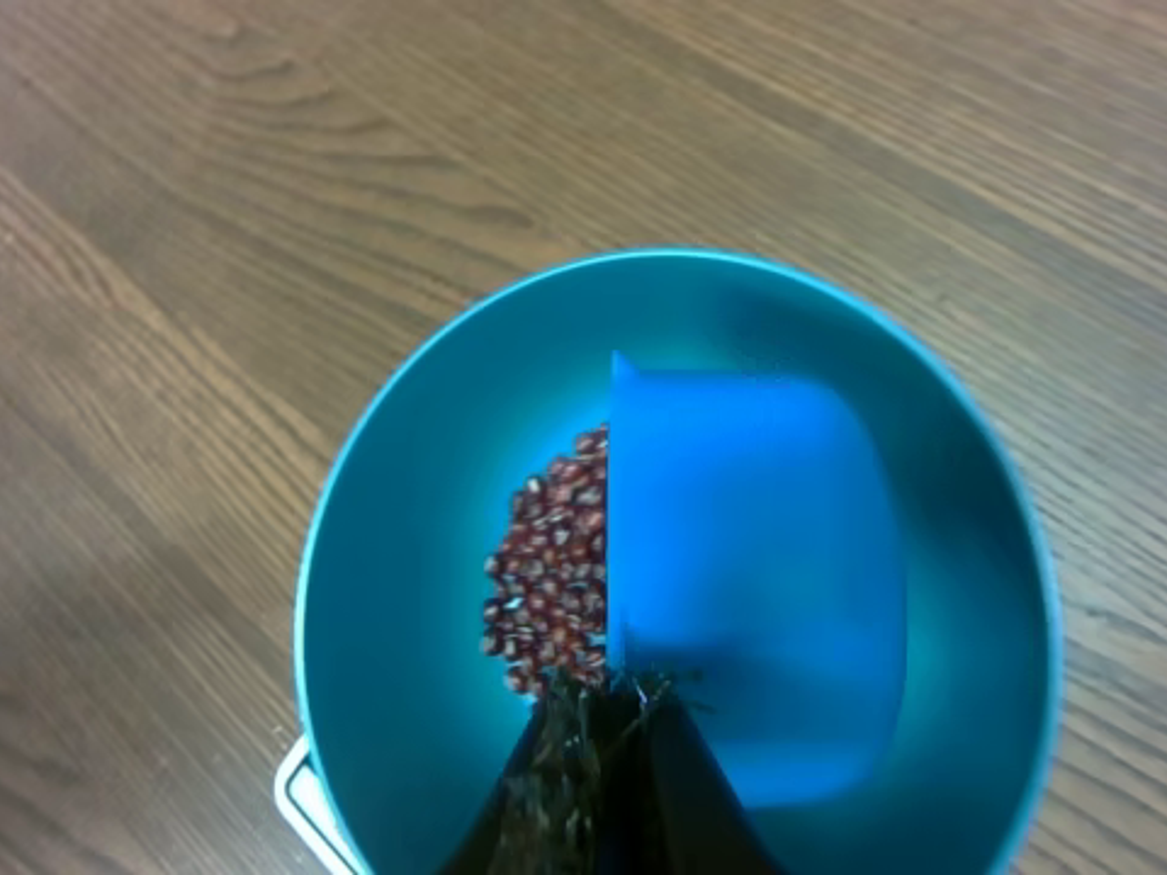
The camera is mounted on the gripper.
1. From this photo, how wide is the small blue scoop @ 754,560?
43 mm.
2. Measure longest side of the small blue scoop @ 754,560.
67 mm.
3. ok so the bowl @ 489,399 and the small blue scoop @ 754,560, which one is further away from the camera in this shot
The bowl.
